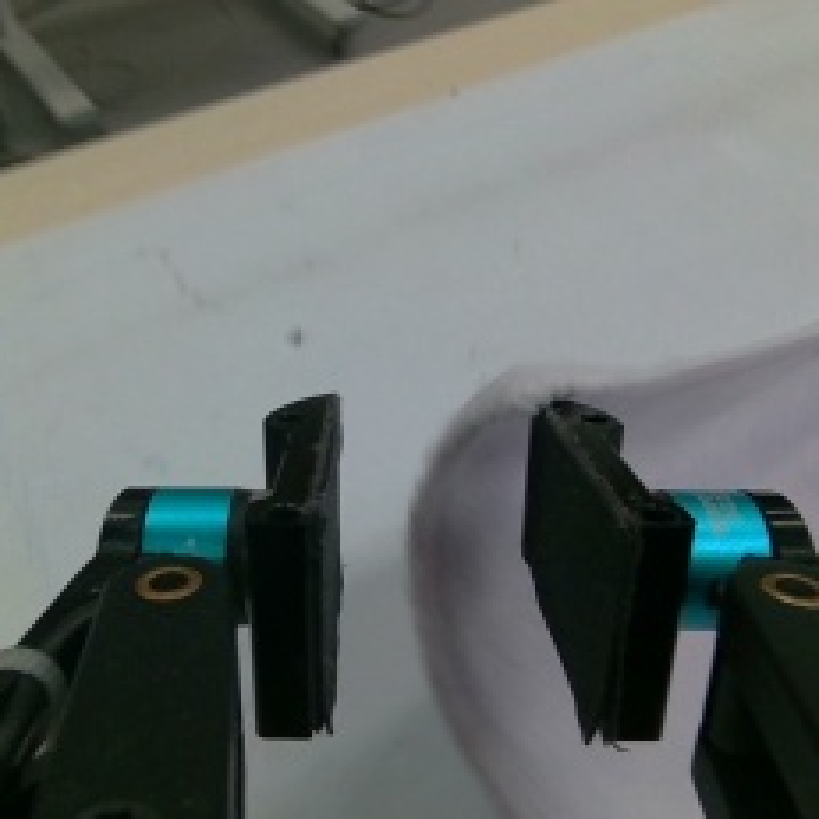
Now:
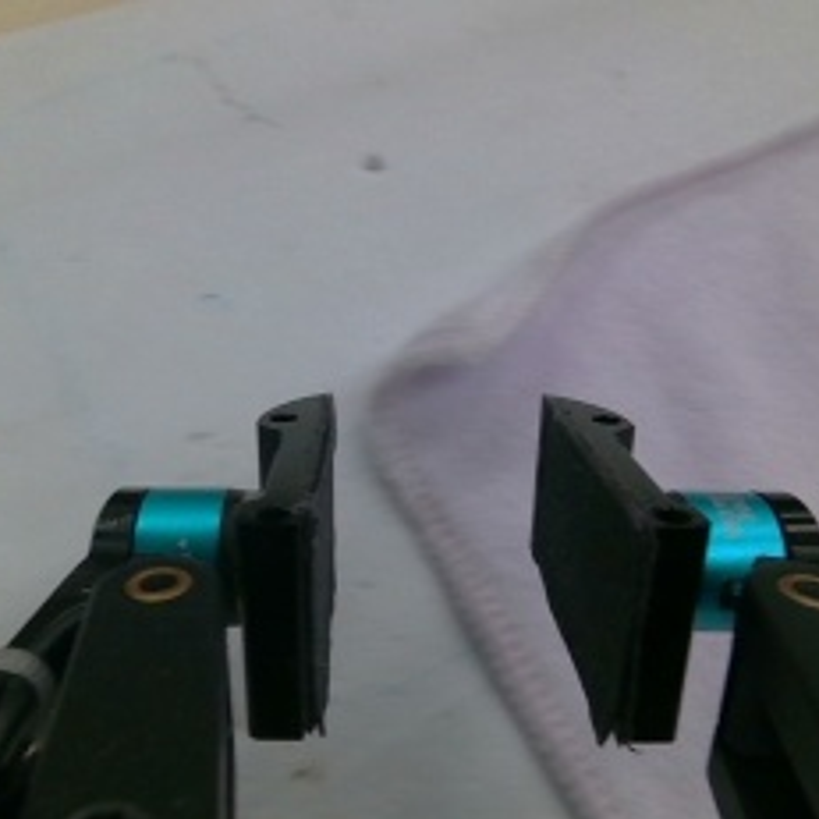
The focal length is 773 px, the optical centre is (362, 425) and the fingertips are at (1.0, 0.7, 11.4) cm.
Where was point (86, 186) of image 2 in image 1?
[64, 368]
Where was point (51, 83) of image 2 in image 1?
[45, 281]
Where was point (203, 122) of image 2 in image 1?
[161, 308]
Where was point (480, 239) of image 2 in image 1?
[384, 399]
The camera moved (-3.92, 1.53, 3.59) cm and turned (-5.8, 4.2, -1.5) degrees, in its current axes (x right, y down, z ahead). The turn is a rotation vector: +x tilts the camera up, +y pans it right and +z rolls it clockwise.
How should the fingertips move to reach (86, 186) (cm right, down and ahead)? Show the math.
Match in image 1: (64, 368)
Lens distortion: small
With the camera's turn undone = (64, 368) rotated by (5.8, -4.2, 1.5) degrees = (-5, 276)
Shift in x = -5 − 86 = -91 px
Pixels from centre = -5 − 362 = -367 px
Depth = (focal length × move right − pixels from centre × move ahead) ÷ shift = (773 × (-3.92) − (-367) × 3.59) ÷ (-91) = (-3030.16 − (-1317.53)) ÷ (-91) = -1712.63 ÷ (-91) = 18.8 cm
Right of the camera = (x − centre x) × depth ÷ focal length = (86 − 362) × 18.8 ÷ 773 = -6.7 cm
Down from the camera = (y − centre y) × depth ÷ focal length = (186 − 425) × 18.8 ÷ 773 = -5.8 cm
Offset = (right, down, depth) − fingertips = (-6.7, -5.8, 18.8) − (1.0, 0.7, 11.4) = (-7.7, -6.5, 7.4) cm
Between the fingers? no
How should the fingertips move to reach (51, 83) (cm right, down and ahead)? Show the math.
Match in image 1: (45, 281)
Lens distortion: small
With the camera's turn undone = (45, 281) rotated by (5.8, -4.2, 1.5) degrees = (-27, 182)
Shift in y = 182 − 83 = 99 px
Pixels from centre = 182 − 425 = -243 px
Depth = (focal length × move down − pixels from centre × move ahead) ÷ shift = (773 × 1.53 − (-243) × 3.59) ÷ 99 = (1182.69 − (-872.37)) ÷ 99 = 2055.06 ÷ 99 = 20.8 cm
Right of the camera ≈ -8.4 cm
Down from the camera ≈ -9.3 cm
Offset = (right, down, depth) − fingertips = (-8.4, -9.3, 20.8) − (1.0, 0.7, 11.4) = (-9.4, -10.0, 9.4) cm
Between the fingers? no
